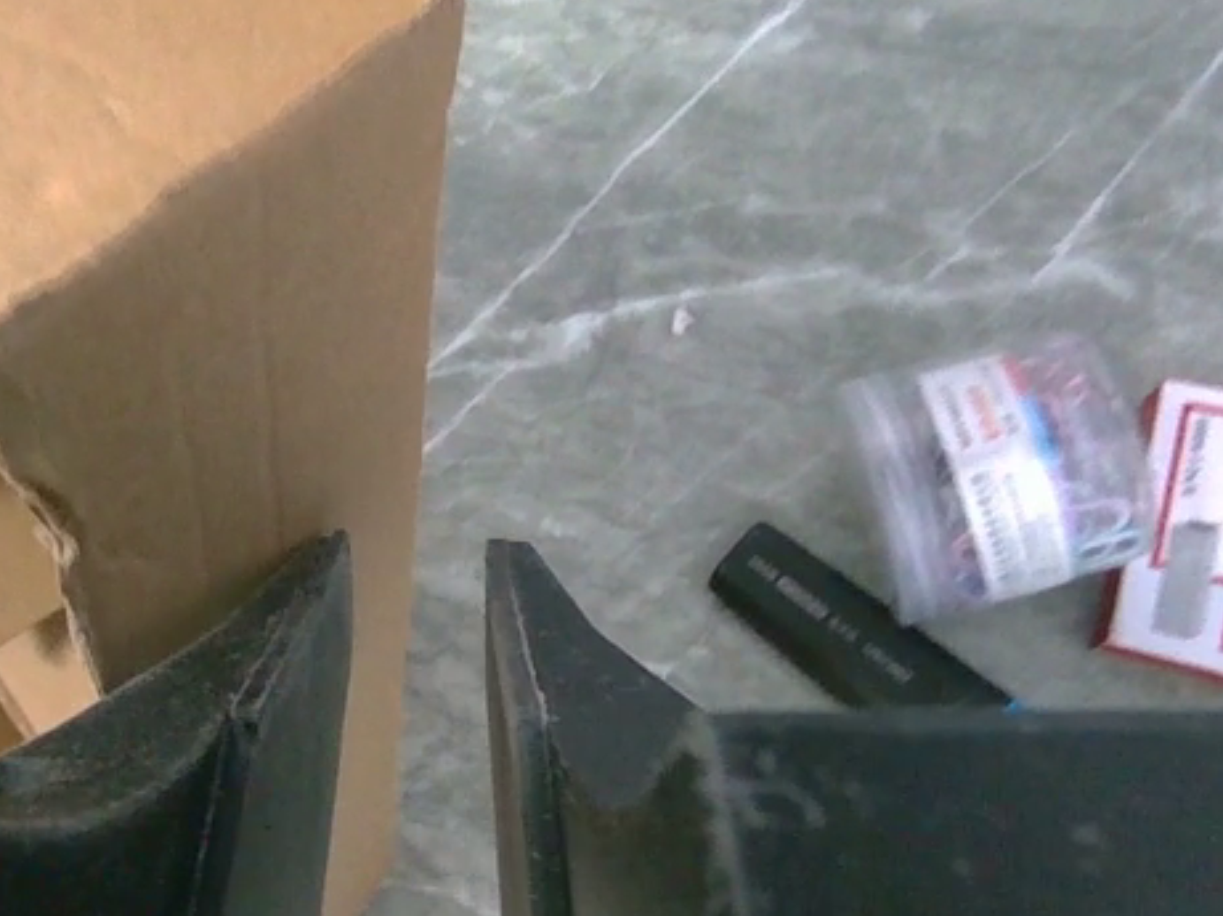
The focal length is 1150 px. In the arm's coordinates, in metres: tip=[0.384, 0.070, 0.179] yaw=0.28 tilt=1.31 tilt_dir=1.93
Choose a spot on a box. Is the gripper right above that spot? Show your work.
Box: pixel (1213, 601)
Where the gripper would land: (419, 566)
Offset right in the picture: about 0.134 m
Offset up in the picture: about 0.026 m, after correcting for the viewing angle (in raw pixels, the point is below the landing spot)
Picture right, in the arm's axes = (cos(yaw), sin(yaw)) = (cos(0.28), sin(0.28)) = (0.961, 0.276)
Picture up, in the arm's axes = (-sin(yaw), cos(yaw)) = (-0.276, 0.961)
Move = offset right * picture right + offset up * picture up = 0.134 * (0.961, 0.276) + 0.026 * (-0.276, 0.961) = (0.122, 0.062) m
Goal = tip + move = (0.384, 0.070) + (0.122, 0.062) = (0.506, 0.132) m
Length of the move = sqrt(0.122^2 + 0.062^2) = 0.137 m
Lined up (within 0.02 m)? 0.137 >= 0.02, so no
